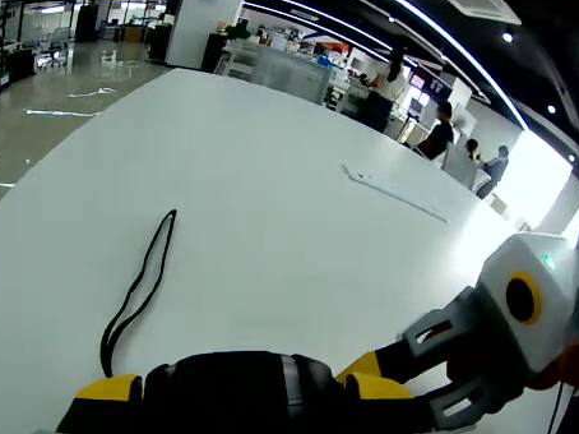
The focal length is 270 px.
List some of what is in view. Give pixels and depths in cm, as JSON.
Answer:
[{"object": "tape measure", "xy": [228, 426], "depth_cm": 5.9}]

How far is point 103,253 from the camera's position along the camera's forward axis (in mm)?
173

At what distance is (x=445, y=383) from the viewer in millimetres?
202

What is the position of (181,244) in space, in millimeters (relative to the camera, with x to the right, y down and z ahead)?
(-91, 22, 214)

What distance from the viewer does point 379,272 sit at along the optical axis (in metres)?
0.29

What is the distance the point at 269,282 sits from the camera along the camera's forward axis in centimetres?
22.0

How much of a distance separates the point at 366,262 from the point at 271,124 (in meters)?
0.39

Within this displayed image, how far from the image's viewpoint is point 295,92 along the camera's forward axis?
172.2cm

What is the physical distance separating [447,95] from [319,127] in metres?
3.83

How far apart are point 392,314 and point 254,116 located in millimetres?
488

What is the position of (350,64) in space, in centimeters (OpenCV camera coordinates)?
(145.1, -348.9, 528.8)

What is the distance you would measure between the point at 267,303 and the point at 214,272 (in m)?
0.05

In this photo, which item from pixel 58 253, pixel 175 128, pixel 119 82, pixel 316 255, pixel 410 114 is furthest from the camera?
pixel 410 114

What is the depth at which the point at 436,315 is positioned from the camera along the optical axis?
0.17m

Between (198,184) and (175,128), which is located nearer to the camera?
(198,184)

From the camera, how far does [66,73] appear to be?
9.117 ft

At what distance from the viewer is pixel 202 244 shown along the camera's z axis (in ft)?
0.73

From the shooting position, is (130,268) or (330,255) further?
(330,255)
